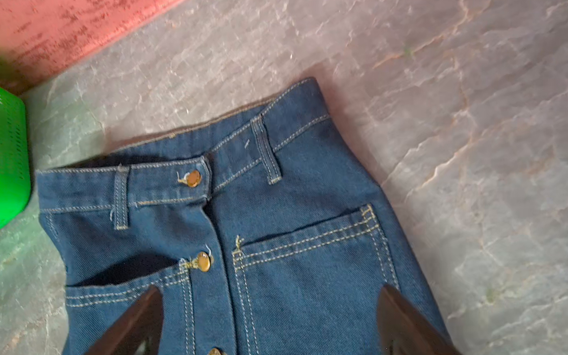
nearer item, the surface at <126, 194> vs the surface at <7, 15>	The surface at <126, 194>.
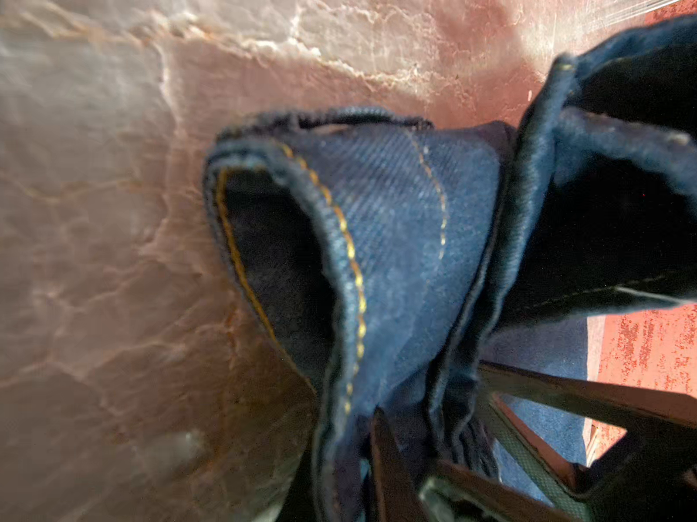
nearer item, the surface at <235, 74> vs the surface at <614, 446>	The surface at <235, 74>.
